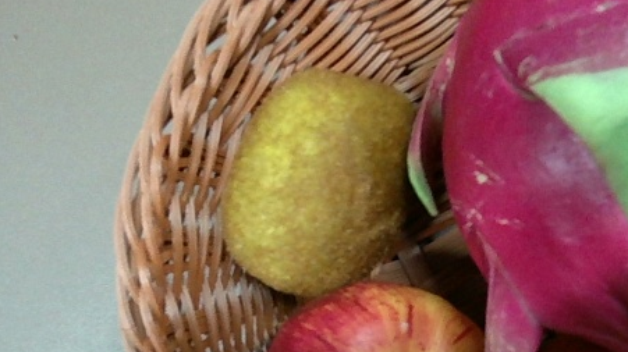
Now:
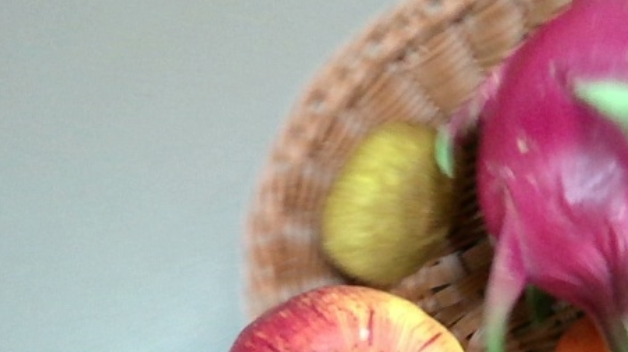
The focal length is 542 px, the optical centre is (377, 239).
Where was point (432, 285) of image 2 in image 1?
hidden
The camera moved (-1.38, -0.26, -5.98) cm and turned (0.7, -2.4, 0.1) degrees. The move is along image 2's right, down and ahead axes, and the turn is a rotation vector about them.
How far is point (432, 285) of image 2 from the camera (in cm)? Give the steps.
Match in image 1: hidden, so can't triangulate
Depth by eye: about 24.3 cm
